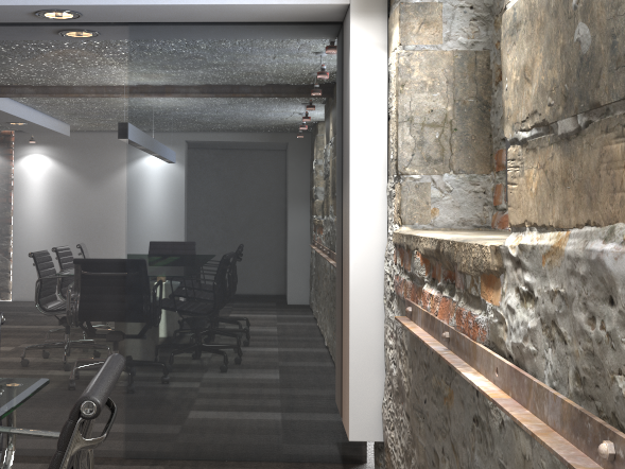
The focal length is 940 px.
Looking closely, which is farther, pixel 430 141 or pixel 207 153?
pixel 207 153

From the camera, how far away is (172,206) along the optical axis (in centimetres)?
430

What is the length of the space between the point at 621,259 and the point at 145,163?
3209 mm

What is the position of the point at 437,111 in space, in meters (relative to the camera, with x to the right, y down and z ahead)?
(0.47, -0.47, 3.63)

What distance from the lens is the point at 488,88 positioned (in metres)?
3.63

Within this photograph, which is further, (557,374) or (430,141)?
(430,141)

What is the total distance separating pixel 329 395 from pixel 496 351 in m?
2.35

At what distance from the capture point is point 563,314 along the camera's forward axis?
1.59 metres

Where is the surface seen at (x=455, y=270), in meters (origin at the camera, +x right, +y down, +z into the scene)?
(0.36, 0.09, 2.46)

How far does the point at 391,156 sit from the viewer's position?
3.79m

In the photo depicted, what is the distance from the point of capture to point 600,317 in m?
1.42

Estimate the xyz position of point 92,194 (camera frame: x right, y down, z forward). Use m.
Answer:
(-1.02, -0.18, 4.31)

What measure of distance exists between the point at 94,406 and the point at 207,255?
2.82 metres

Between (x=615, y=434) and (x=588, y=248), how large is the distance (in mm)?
284

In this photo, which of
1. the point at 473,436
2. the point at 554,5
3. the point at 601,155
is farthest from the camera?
the point at 473,436

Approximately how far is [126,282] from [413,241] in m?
1.70

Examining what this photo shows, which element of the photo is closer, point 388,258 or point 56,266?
point 388,258

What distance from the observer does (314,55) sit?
4.31 m

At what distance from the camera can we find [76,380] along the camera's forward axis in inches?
170

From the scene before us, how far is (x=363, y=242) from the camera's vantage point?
3.96m

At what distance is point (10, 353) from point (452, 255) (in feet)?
8.57

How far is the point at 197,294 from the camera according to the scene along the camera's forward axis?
14.1ft

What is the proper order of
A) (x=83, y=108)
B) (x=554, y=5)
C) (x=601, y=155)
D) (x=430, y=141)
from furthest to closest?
(x=83, y=108)
(x=430, y=141)
(x=554, y=5)
(x=601, y=155)
